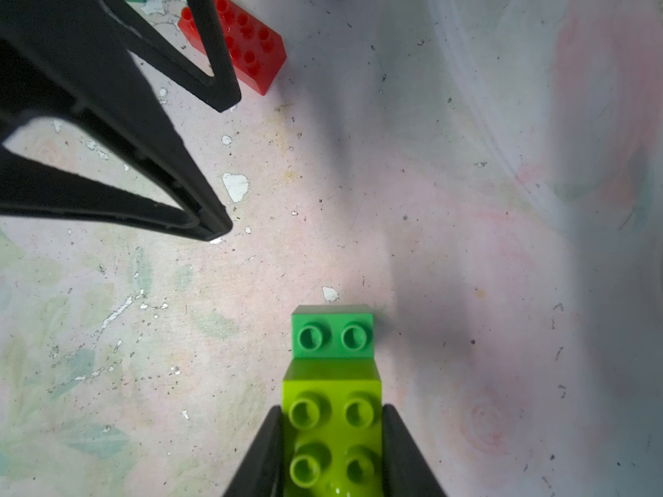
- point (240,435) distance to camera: 20.4 cm
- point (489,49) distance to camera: 20.9 cm
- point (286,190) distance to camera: 20.6 cm
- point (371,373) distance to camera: 9.0 cm
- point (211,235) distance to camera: 11.9 cm
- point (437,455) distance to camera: 20.3 cm
